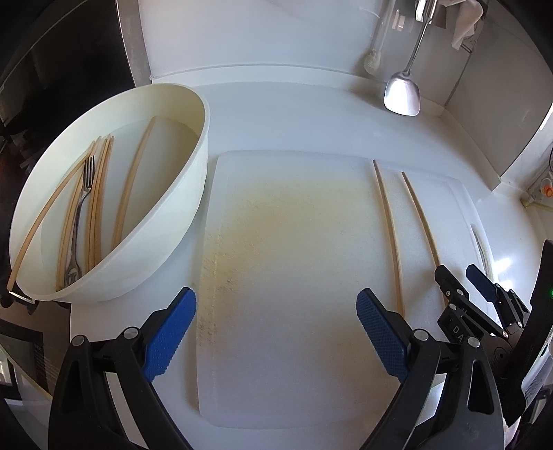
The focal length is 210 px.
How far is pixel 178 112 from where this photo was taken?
0.22 metres

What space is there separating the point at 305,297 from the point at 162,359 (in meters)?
0.12

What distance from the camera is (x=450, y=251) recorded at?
7.35 inches

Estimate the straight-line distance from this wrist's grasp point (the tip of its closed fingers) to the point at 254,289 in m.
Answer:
0.03

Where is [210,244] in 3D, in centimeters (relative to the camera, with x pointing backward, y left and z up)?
(-17.3, 5.6, -1.1)

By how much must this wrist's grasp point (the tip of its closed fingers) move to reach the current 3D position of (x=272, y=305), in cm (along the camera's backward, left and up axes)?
(-2.3, 0.3, -2.1)

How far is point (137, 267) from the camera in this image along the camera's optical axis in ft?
0.41

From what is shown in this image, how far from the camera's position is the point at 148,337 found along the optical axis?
0.209 feet

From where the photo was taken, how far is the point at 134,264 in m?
0.12

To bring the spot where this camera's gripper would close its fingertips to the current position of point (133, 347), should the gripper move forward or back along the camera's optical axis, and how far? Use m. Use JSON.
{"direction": "back", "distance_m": 0.074}

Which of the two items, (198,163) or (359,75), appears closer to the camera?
(198,163)

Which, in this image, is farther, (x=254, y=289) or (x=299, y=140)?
(x=299, y=140)

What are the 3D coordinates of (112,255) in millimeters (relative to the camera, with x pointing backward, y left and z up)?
(-94, 93, -13)

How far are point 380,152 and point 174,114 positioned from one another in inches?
11.37

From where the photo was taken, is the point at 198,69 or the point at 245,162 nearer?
the point at 245,162

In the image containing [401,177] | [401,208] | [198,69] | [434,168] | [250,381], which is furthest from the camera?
[198,69]

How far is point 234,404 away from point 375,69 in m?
0.56

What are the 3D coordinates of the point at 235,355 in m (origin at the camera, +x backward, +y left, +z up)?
(-0.135, 0.030, -0.090)

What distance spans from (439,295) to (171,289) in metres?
0.26

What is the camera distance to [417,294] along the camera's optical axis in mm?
161

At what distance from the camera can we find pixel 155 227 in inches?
4.60

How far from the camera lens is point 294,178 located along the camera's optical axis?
0.21m

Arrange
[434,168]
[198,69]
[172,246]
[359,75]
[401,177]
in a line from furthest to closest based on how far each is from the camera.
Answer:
[359,75] → [198,69] → [434,168] → [401,177] → [172,246]

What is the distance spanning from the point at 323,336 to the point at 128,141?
0.32 metres

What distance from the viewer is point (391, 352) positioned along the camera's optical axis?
6.6cm

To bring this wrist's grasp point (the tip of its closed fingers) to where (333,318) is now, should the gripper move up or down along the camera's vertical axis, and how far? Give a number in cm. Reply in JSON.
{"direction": "down", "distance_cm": 3.2}

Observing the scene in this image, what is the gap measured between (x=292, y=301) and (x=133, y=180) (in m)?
0.20
